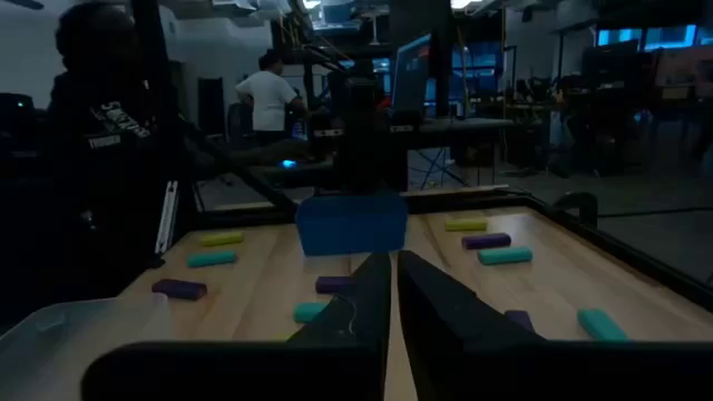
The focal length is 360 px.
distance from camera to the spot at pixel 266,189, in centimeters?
74.6
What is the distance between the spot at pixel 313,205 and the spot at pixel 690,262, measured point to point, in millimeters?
2544
